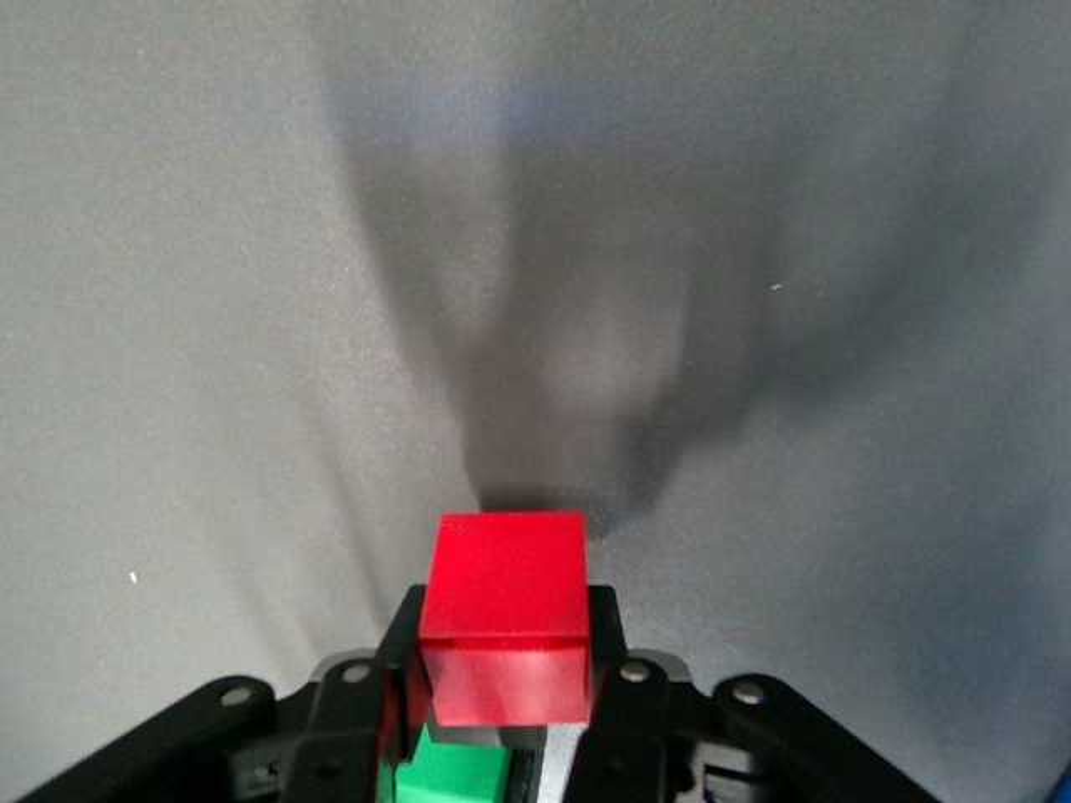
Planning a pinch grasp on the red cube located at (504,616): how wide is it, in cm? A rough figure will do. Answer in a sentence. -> Side to side, the width of the red cube located at (504,616) is about 3 cm.
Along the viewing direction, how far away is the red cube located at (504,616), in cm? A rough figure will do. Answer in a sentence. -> In this image, the depth of the red cube located at (504,616) is roughly 13 cm.
